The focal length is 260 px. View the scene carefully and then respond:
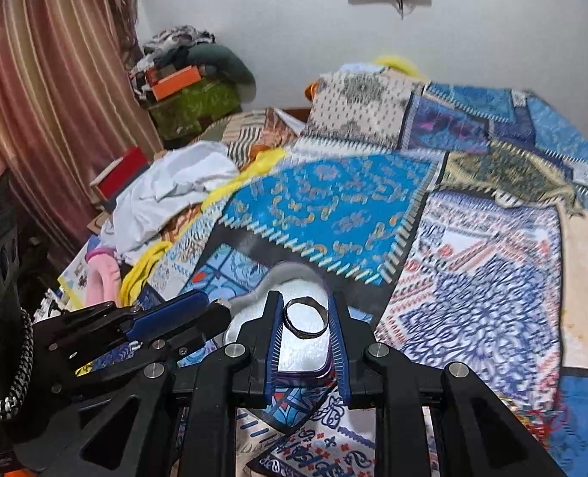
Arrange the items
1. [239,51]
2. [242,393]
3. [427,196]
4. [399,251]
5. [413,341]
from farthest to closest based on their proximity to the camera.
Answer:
[239,51], [427,196], [399,251], [413,341], [242,393]

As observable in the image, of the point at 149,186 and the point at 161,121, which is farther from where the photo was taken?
the point at 161,121

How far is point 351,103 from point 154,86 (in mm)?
1208

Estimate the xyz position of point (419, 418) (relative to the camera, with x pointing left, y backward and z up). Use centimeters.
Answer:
(-3.1, -4.9, -4.5)

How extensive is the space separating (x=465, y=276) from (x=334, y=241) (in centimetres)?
13.7

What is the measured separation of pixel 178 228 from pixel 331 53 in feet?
4.042

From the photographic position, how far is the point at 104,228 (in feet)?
2.302

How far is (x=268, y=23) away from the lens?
1.143 meters

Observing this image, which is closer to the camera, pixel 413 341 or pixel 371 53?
pixel 413 341

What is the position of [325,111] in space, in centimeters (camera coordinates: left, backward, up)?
(-6.9, -55.2, 29.0)

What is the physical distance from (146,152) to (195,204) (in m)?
1.251

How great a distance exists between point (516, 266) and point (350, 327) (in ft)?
0.559

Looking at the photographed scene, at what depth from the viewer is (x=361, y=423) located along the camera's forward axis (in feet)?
0.402

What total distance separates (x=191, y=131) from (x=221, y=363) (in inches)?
63.10

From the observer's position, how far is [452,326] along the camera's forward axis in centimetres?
15.0

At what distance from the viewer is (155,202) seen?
0.664m

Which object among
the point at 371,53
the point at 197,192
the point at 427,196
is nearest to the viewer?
the point at 427,196

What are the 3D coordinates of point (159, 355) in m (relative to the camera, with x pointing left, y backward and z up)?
(0.061, -0.101, -0.053)

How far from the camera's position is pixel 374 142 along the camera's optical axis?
0.485 metres

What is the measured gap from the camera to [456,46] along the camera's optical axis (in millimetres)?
847

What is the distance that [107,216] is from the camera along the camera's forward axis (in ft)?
3.258

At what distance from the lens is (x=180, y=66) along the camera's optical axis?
1.162 metres
